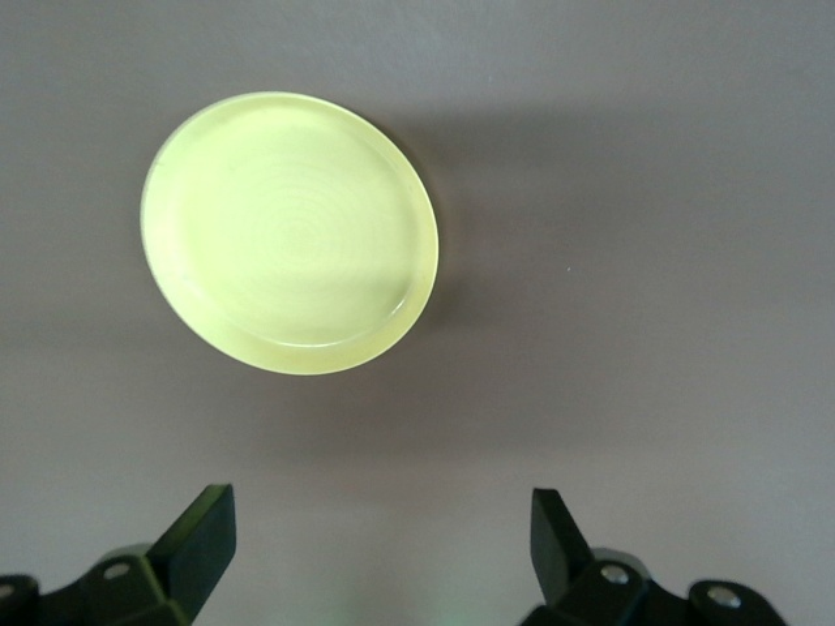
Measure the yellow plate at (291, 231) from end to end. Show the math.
Real size ~ 18.9 cm
Endpoints: (142, 233), (436, 233)
Size in pixels = 436 - 142 = 294 px
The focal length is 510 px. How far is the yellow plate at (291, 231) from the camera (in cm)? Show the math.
Distance from the camera = focal length * real size / size in pixels = 510 * 18.9 / 294 = 32.8 cm
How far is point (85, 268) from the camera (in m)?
0.345
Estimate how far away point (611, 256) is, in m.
0.340
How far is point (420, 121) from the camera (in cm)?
30.4
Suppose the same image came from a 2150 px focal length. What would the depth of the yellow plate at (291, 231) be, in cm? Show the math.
Distance from the camera = focal length * real size / size in pixels = 2150 * 18.9 / 294 = 138.2 cm
